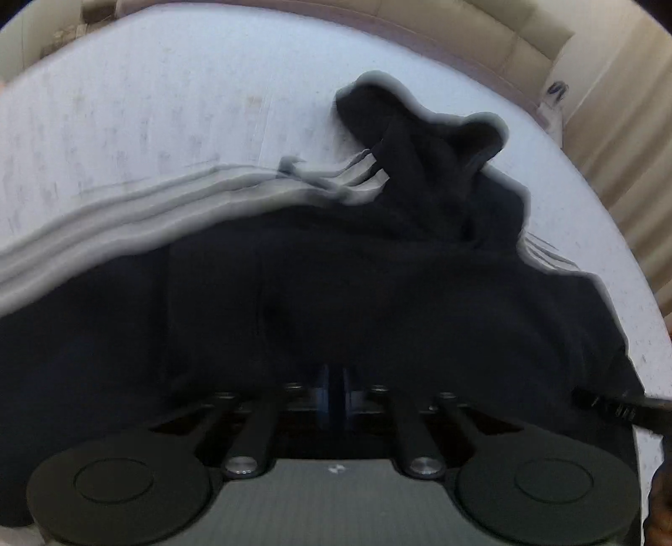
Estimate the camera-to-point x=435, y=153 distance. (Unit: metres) 0.282 meters
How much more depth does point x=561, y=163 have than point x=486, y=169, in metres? 0.440 meters
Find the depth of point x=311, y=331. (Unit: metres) 0.166 meters
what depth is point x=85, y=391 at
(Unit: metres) 0.114 meters
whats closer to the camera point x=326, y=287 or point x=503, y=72 point x=326, y=287
